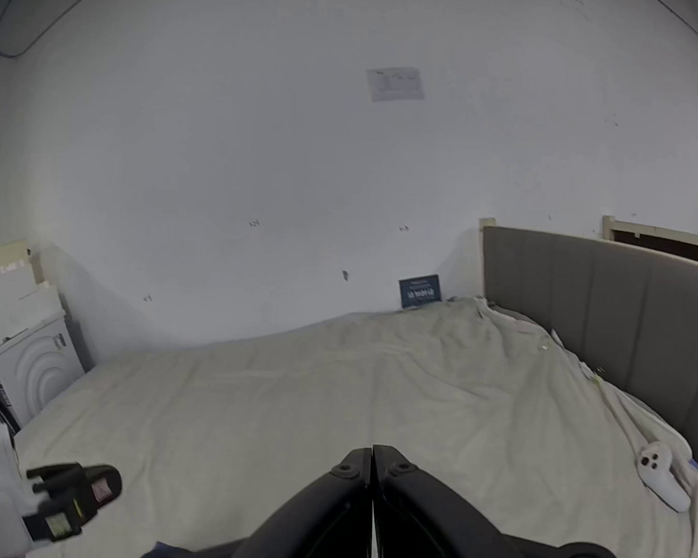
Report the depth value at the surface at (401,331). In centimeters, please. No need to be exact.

Depth: 95 cm.

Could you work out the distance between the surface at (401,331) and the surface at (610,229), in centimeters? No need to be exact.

Somewhere around 132 cm.

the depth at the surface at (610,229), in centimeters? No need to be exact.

114 cm from the camera.

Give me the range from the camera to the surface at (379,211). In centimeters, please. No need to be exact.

119 cm from the camera.

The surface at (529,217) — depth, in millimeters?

The depth is 1187 mm.

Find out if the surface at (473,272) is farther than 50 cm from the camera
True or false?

true

